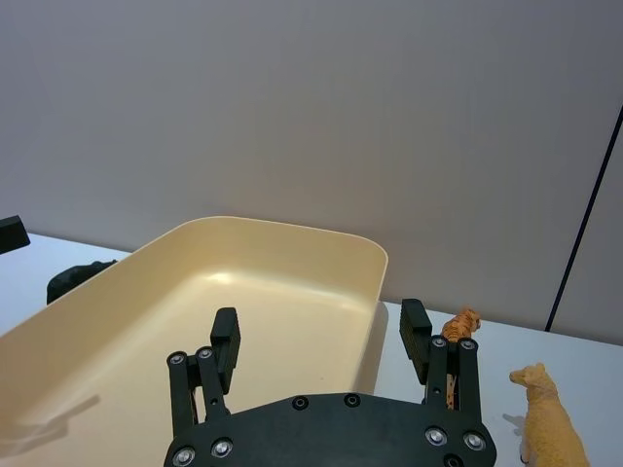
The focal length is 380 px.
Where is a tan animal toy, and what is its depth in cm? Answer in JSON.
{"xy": [547, 423], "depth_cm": 24.2}
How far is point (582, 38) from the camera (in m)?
0.317
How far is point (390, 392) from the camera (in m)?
0.346
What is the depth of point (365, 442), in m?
0.102
